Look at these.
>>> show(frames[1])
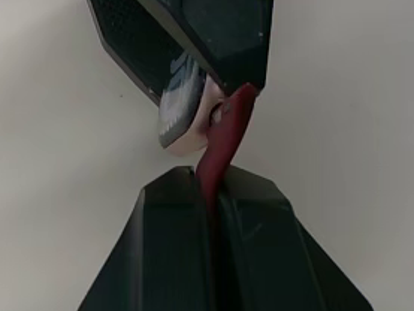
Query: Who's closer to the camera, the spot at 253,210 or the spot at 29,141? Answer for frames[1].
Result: the spot at 253,210
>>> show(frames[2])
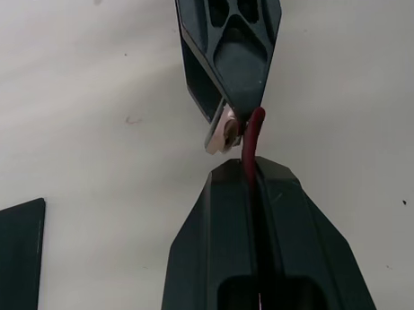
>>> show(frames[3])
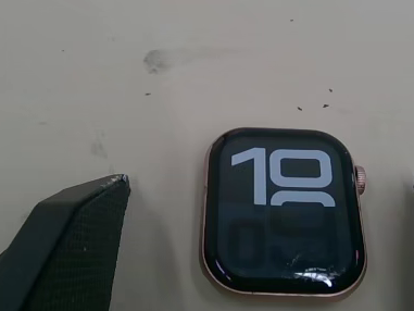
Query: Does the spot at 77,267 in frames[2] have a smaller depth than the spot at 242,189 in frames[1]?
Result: no
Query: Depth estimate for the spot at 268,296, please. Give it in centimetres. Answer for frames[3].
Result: 9.2 centimetres
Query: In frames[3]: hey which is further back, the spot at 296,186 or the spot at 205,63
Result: the spot at 205,63
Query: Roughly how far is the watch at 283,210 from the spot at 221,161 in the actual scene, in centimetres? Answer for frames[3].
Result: 1.9 centimetres
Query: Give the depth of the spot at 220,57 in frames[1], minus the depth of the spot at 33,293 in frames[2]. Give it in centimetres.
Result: -9.1 centimetres
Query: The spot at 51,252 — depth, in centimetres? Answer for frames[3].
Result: 6.5 centimetres
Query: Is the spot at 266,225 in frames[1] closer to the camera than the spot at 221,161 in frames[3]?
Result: yes
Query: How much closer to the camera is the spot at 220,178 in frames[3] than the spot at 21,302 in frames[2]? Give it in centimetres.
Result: 8.4 centimetres
